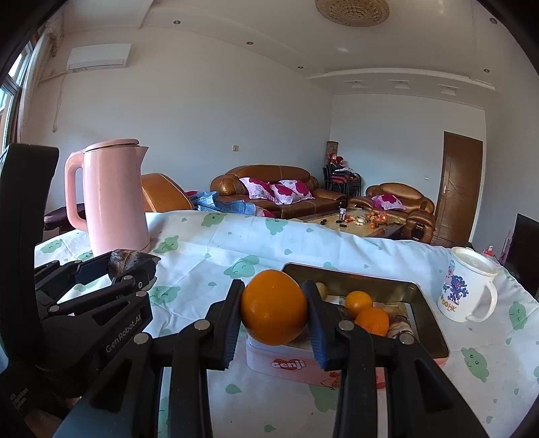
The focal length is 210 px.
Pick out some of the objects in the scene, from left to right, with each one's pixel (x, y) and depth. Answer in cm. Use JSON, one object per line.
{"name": "pink electric kettle", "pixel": [115, 214], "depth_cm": 29.7}
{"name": "brown leather sofa", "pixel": [229, 187], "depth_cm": 254.7}
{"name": "pink floral pillow", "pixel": [257, 189], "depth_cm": 249.2}
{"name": "pink floral pillow", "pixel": [259, 212], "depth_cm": 168.0}
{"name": "pink floral pillow", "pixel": [284, 195], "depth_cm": 273.5}
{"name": "pink floral pillow", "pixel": [298, 187], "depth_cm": 313.5}
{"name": "pink floral pillow", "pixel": [386, 201], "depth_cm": 305.9}
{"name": "wooden coffee table", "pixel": [393, 231], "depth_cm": 178.5}
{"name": "brown leather sofa", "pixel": [419, 216], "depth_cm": 262.3}

